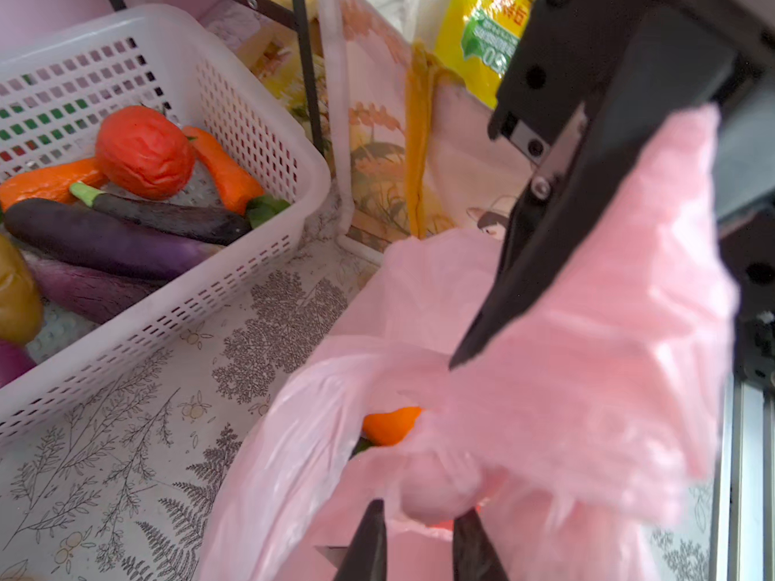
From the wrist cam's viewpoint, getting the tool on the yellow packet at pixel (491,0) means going up.
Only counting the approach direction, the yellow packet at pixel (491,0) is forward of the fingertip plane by 11.1 in.
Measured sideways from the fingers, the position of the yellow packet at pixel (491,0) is 2.1 in to the right.
